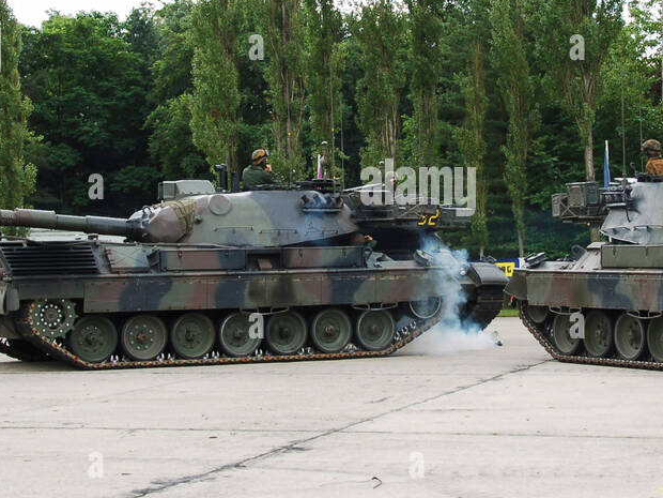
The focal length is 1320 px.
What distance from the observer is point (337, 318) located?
21.3 meters

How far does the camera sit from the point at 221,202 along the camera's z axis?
831 inches

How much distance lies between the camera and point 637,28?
6579cm

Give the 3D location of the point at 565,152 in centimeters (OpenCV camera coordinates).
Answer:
(973, -401, 5464)

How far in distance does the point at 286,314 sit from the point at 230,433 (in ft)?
31.2

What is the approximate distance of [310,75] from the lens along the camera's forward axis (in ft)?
144

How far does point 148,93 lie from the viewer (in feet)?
217

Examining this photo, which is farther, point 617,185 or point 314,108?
point 314,108

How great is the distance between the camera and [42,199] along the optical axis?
63.2 meters

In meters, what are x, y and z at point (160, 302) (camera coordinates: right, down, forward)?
(-2.51, 0.79, 19.78)

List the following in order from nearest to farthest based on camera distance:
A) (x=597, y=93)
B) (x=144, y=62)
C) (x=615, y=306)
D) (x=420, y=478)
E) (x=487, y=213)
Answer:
(x=420, y=478)
(x=615, y=306)
(x=597, y=93)
(x=487, y=213)
(x=144, y=62)

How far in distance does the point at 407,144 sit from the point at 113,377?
30.3 metres

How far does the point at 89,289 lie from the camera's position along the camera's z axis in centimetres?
1940

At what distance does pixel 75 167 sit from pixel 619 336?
164 feet

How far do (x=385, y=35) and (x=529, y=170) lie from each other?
11.4 m

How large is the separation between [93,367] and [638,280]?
26.1ft

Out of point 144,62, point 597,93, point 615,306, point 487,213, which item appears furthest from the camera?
point 144,62

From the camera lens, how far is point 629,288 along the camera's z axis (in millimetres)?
18581

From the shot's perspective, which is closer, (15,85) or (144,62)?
(15,85)

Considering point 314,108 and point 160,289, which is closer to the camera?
point 160,289

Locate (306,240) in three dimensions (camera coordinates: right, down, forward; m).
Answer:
(-0.40, -0.14, 21.24)

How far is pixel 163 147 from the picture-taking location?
62.4m

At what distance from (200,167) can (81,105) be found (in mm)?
9297
